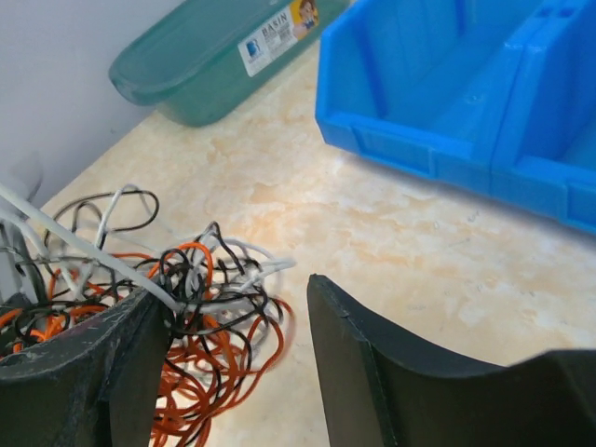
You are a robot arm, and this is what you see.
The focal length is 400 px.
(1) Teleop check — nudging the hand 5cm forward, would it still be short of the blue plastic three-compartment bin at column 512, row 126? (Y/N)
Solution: Y.
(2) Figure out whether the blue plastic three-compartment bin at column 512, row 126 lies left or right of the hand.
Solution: Right.
